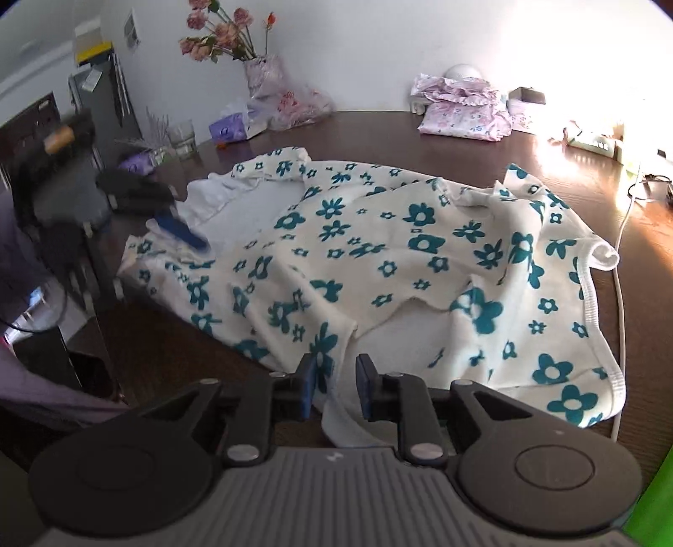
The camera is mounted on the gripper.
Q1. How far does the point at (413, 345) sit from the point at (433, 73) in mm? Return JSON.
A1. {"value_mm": 743}

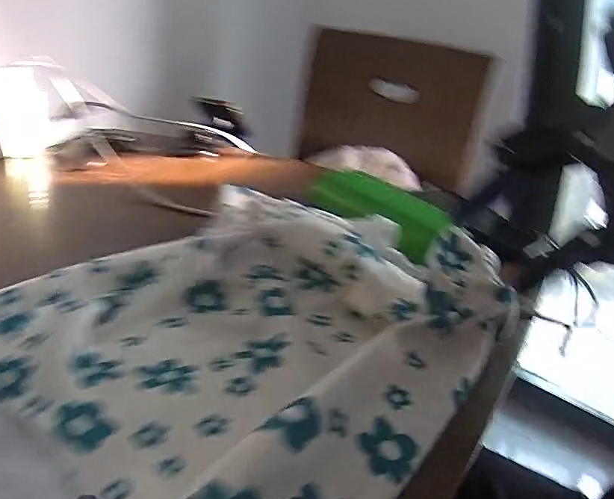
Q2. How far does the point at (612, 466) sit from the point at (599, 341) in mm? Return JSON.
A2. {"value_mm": 462}

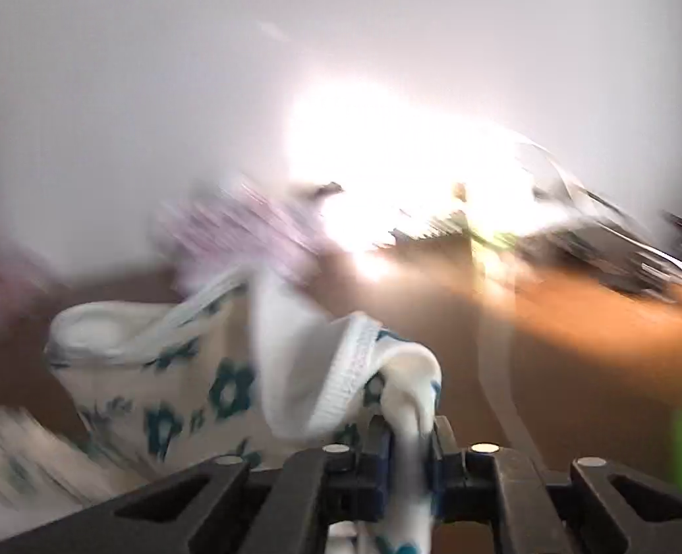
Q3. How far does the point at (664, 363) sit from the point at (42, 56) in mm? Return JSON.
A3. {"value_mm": 1067}

